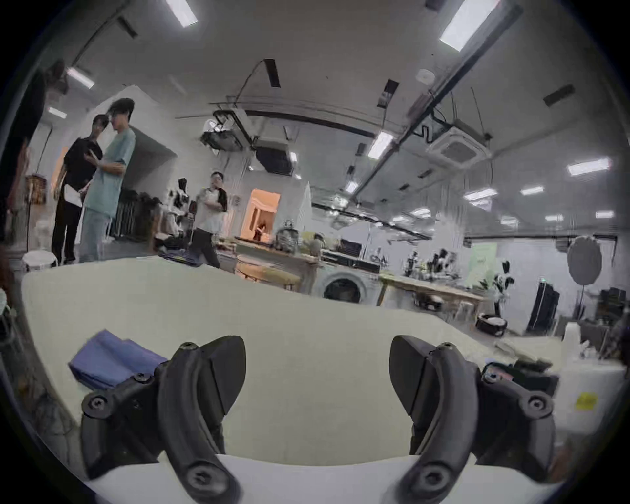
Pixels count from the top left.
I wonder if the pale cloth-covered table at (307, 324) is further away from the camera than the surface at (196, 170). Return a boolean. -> false
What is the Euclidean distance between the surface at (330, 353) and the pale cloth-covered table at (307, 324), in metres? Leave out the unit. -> 0.21
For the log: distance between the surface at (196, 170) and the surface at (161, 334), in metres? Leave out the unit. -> 5.97
